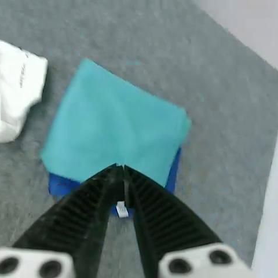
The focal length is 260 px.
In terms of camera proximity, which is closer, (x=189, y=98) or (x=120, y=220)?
(x=120, y=220)

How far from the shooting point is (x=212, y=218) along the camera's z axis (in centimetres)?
43.8

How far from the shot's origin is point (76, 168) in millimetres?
286

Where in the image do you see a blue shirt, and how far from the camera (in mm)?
[59, 183], 301 mm

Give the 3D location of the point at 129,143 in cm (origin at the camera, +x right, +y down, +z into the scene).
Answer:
(-1.2, 0.5, 32.7)

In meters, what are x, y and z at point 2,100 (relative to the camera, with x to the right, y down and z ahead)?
(-0.148, -0.042, 0.288)

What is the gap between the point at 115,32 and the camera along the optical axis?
0.368 m

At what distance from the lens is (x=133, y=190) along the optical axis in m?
0.114

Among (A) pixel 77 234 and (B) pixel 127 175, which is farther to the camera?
(B) pixel 127 175

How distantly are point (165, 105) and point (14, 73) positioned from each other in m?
0.187

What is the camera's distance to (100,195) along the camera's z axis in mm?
109

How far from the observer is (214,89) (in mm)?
448

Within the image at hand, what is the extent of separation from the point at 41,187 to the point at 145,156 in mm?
130

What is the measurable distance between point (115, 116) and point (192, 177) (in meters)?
0.176

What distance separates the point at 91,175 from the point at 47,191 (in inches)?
2.53

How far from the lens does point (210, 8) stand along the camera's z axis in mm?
453

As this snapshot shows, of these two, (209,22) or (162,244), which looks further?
(209,22)

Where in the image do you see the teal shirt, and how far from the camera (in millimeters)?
(115, 125), 321 millimeters

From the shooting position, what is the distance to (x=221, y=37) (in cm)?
45.9
